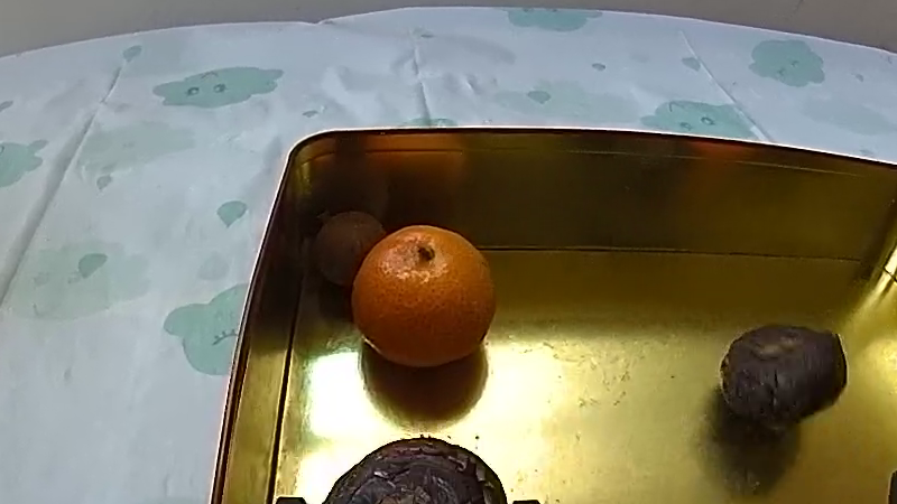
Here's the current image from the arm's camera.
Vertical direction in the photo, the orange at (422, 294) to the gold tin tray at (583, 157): up.
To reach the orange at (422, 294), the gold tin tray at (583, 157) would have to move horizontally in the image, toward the left.
